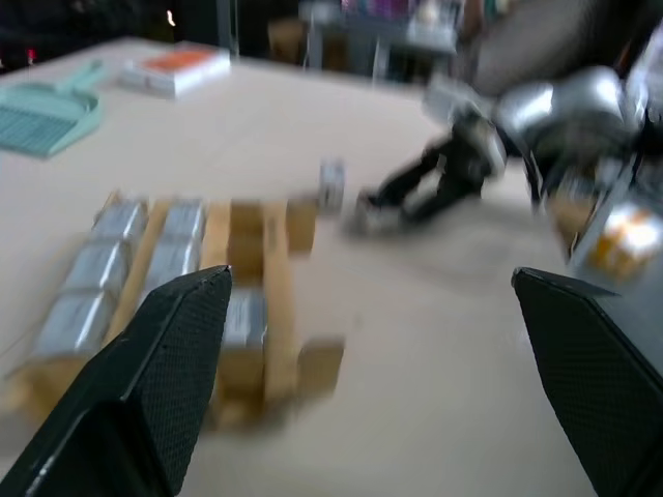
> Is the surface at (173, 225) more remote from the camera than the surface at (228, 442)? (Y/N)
Y
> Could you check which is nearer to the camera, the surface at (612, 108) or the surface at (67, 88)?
Should be the surface at (612, 108).
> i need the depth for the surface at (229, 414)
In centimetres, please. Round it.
Depth: 22 cm.
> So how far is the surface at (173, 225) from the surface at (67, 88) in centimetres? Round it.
About 37 cm.
